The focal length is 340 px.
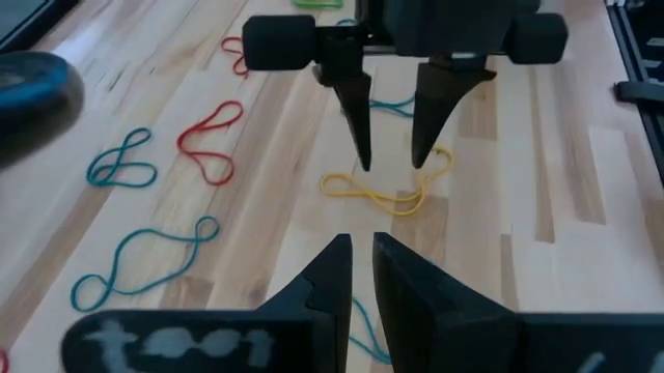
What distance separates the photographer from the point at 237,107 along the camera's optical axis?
36.6 cm

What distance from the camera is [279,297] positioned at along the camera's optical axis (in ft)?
0.21

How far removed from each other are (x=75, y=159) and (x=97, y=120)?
2.04 inches

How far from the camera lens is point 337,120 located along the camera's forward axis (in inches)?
13.85

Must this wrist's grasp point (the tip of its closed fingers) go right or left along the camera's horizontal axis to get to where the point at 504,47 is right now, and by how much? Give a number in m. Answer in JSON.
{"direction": "right", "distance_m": 0.090}

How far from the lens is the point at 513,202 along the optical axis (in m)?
0.30

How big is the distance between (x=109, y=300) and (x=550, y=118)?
441 millimetres

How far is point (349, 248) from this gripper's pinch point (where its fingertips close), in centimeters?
1.9

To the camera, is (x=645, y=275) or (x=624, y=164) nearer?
(x=645, y=275)

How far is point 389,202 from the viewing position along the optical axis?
0.30 m

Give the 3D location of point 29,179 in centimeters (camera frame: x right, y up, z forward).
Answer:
(-29.9, 1.0, 32.6)

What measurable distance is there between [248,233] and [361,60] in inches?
6.79

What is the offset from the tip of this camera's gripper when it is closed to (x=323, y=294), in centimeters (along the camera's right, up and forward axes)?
(-1.2, -0.1, -4.4)

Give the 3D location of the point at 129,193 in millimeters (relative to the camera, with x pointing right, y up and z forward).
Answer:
(-193, -3, 315)

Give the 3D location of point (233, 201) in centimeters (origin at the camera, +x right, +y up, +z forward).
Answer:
(-9.1, -1.1, 30.6)

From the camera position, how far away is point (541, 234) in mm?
280

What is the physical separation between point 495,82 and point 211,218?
332 millimetres

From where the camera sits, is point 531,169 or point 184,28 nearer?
point 531,169

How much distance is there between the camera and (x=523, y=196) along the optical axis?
11.78 inches

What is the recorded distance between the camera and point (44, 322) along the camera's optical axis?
257 mm

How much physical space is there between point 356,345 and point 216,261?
0.428 ft

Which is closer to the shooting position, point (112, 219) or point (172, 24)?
point (112, 219)

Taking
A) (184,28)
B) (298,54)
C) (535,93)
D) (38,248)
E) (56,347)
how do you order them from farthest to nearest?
(184,28) → (535,93) → (38,248) → (56,347) → (298,54)

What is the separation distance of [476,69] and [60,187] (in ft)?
1.24

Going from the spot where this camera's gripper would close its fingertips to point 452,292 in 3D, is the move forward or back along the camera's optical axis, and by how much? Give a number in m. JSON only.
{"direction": "back", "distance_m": 0.043}

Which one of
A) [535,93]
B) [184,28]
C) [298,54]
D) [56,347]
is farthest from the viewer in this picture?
[184,28]

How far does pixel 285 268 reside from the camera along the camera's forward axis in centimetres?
27.3
